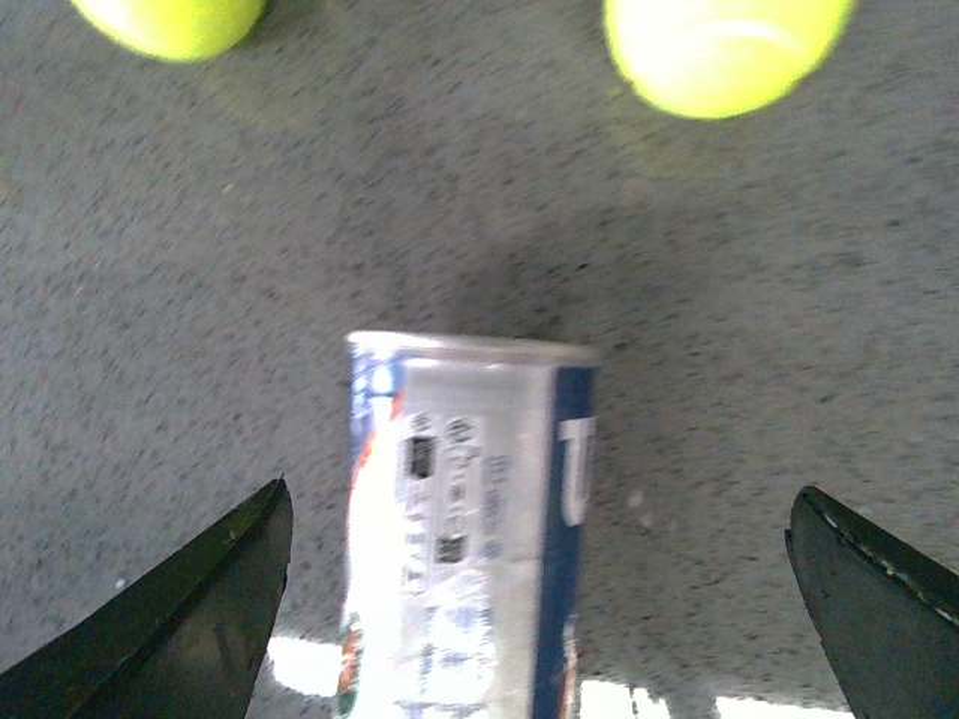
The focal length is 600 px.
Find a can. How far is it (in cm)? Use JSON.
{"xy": [474, 427], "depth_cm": 15.6}
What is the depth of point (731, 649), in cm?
20.3
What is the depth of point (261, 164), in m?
0.24
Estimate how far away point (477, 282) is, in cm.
22.3
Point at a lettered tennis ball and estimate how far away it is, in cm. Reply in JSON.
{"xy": [705, 59], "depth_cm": 15.9}
